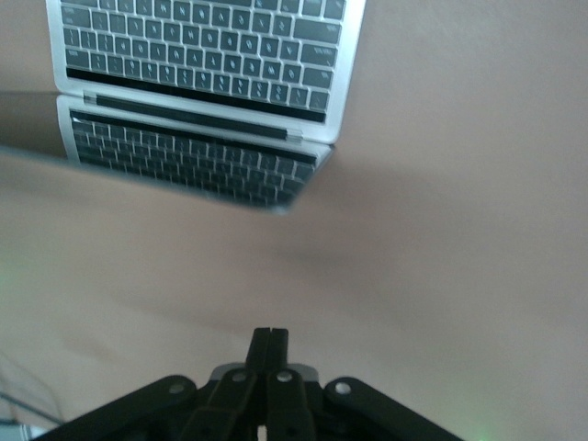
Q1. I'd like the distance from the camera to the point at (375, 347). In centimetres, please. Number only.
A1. 41.4

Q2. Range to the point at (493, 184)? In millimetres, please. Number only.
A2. 324

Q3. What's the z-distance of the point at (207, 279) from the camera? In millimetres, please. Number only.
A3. 427

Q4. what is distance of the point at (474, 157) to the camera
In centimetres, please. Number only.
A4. 31.9

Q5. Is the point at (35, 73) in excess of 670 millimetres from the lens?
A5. No

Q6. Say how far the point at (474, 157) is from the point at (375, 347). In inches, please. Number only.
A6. 9.3

